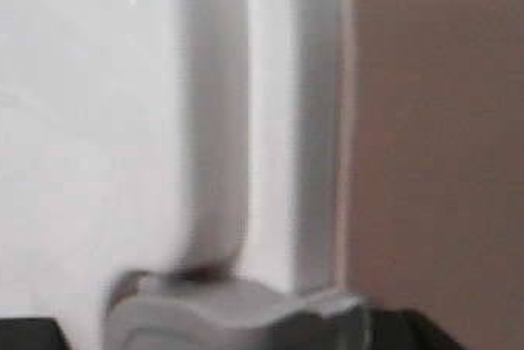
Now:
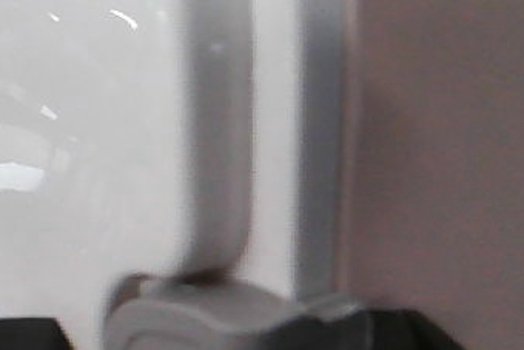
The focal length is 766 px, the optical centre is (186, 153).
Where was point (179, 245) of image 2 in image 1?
[177, 243]
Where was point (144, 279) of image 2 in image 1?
[142, 276]
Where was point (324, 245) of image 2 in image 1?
[319, 238]
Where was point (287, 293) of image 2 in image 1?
[285, 288]
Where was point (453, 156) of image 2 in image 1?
[449, 149]
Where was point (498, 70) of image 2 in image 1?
[494, 63]
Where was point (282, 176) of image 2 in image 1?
[277, 168]
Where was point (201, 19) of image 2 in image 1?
[195, 11]
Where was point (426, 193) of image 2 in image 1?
[422, 186]
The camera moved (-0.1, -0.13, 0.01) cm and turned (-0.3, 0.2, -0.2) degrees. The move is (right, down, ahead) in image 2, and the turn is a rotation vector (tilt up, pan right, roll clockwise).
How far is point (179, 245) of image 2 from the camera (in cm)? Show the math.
Match in image 1: (177, 243)
Lens distortion: small
With the camera's turn undone = (177, 243) rotated by (0.3, -0.2, 0.2) degrees = (174, 239)
Parallax in y = 239 - 245 = -6 px, too small to triangulate
Depth ≈ 9.8 cm
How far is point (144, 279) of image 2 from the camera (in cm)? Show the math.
Match in image 1: (142, 276)
Lens distortion: small
With the camera's turn undone = (142, 276) rotated by (0.3, -0.2, 0.2) degrees = (139, 272)
Parallax in y = 272 - 279 = -7 px, too small to triangulate
Depth ≈ 10.4 cm
